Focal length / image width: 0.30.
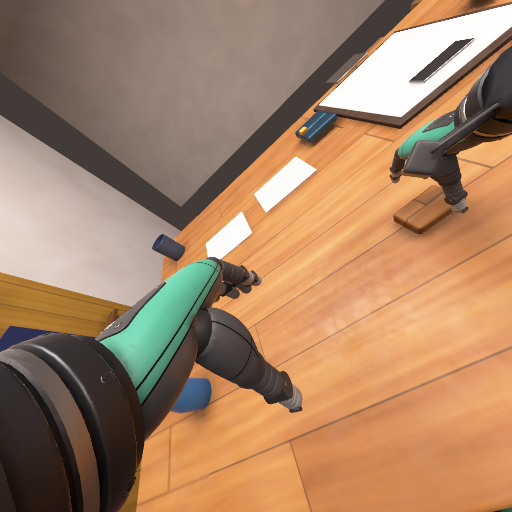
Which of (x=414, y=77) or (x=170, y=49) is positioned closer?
(x=414, y=77)

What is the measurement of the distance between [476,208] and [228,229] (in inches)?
26.20

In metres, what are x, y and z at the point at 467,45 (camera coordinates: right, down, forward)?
(0.534, -0.532, 0.458)

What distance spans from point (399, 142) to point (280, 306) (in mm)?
524

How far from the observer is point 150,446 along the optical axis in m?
0.49

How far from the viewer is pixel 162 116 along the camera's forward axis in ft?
9.12

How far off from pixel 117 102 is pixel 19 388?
150.90 inches

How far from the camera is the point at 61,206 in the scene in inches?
56.72

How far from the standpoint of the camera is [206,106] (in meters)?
2.85

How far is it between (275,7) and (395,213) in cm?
378.0

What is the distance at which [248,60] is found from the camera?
2646mm

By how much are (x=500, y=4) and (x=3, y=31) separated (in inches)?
161.45

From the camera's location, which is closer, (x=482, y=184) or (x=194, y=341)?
(x=194, y=341)

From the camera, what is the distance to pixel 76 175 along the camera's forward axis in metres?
1.76

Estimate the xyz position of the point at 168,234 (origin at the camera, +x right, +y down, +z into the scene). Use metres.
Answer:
(-1.147, -0.282, 2.378)

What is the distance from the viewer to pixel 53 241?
4.061 feet

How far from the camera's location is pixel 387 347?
0.983 ft

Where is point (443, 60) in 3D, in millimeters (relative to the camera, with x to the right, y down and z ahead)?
(494, -515, 478)

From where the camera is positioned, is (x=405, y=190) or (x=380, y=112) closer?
(x=405, y=190)

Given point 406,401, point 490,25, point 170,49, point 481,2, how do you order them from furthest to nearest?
point 170,49
point 481,2
point 490,25
point 406,401

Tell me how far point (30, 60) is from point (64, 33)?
52.4cm

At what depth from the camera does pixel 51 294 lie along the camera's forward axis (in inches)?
41.54

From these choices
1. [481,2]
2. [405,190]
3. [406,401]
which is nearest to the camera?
[406,401]
